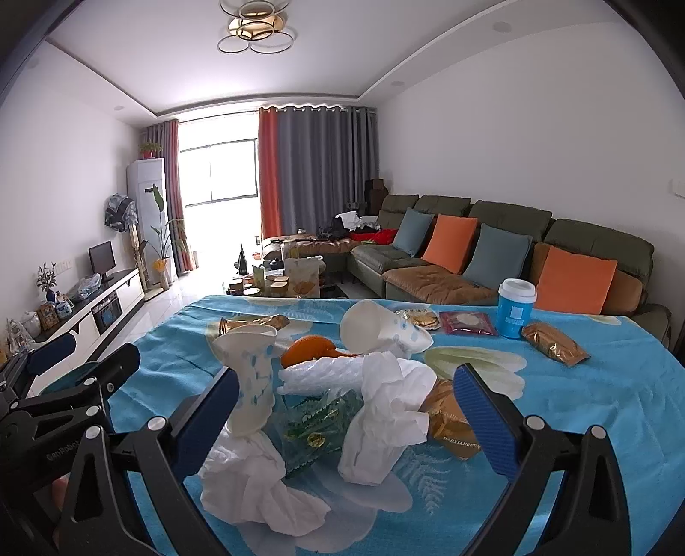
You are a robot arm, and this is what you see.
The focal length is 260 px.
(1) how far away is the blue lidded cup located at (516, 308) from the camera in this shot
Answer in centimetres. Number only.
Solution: 30.1
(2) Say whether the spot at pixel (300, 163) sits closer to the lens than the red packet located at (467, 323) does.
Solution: No
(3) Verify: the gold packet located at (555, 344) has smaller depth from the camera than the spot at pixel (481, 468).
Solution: No
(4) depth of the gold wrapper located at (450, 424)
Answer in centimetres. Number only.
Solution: 16.8
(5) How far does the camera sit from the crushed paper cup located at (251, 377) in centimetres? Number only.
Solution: 17.9
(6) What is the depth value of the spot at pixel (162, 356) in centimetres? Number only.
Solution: 28.8
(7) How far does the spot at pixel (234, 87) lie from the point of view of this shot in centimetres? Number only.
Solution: 209.9
